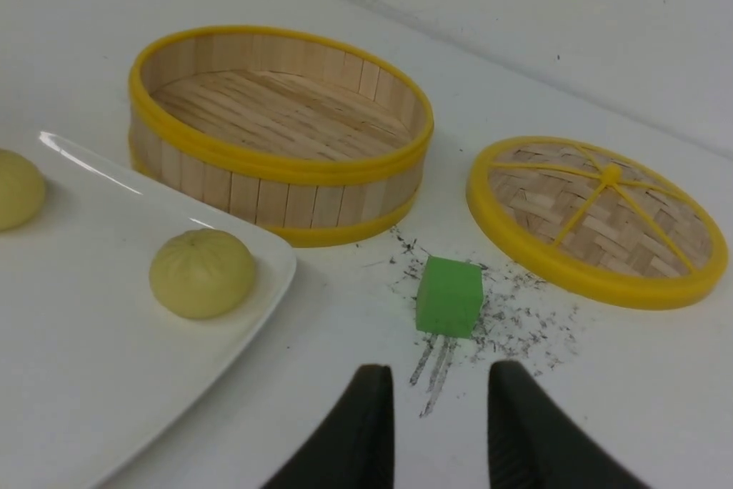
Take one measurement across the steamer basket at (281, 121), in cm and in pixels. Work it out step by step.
True size ≈ 22.2 cm
Edge pixels: (138, 57), (416, 190)
Size in the image = √((416 - 138)² + (190 - 57)²) = 308 px
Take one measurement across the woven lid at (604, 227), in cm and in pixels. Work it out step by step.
True size ≈ 20.9 cm
Edge pixels: (472, 169), (719, 277)
Size in the image = √((719 - 472)² + (277 - 169)²) = 270 px
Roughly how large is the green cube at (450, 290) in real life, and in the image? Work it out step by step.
True size ≈ 4.6 cm
Edge pixels: (443, 334), (456, 261)
Size in the image = √((456 - 443)² + (334 - 261)²) = 74 px
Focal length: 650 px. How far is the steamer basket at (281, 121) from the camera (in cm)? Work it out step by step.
Depth = focal length · true size / size in the image = 650 · 22.2 / 308 = 46.9 cm
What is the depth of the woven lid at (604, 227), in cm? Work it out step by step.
Depth = focal length · true size / size in the image = 650 · 20.9 / 270 = 50.3 cm
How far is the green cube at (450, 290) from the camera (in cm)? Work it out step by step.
Depth = focal length · true size / size in the image = 650 · 4.6 / 74 = 40.4 cm
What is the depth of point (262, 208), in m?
0.42
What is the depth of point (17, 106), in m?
0.50
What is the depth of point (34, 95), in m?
0.52
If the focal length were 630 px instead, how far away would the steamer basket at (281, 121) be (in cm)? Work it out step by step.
Depth = focal length · true size / size in the image = 630 · 22.2 / 308 = 45.4 cm
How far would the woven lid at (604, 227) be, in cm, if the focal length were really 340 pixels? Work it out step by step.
Depth = focal length · true size / size in the image = 340 · 20.9 / 270 = 26.3 cm
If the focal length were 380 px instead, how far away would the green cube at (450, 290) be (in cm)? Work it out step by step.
Depth = focal length · true size / size in the image = 380 · 4.6 / 74 = 23.6 cm
